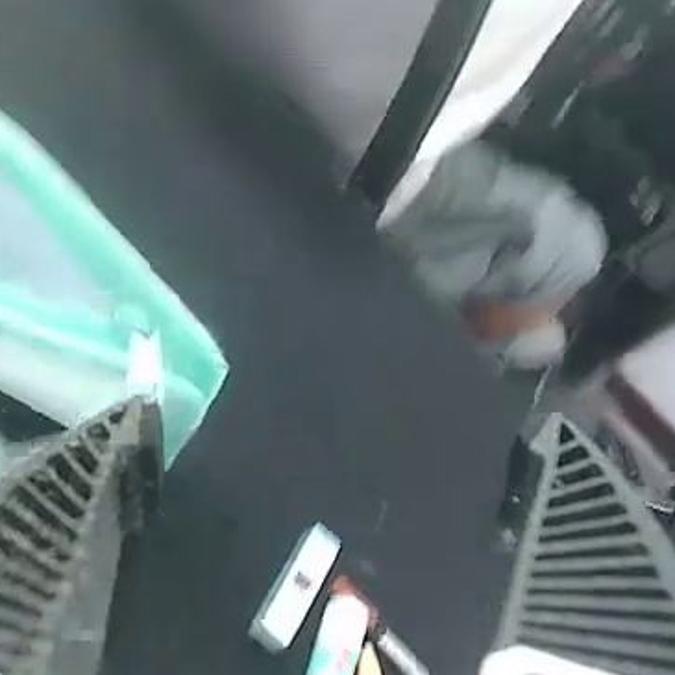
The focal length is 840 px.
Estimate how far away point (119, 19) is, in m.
0.58
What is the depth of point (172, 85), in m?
0.56
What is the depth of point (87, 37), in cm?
55.2
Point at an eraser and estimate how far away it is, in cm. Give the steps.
Position in the image: (298, 579)
Opposite edges: (262, 647), (331, 530)
Apparent span = √((331 - 262)² + (647 - 530)²) = 136 px
Real span ≈ 6.6 cm
Depth = focal length × real span / apparent span = 840 × 6.6 / 136 = 40.8 cm
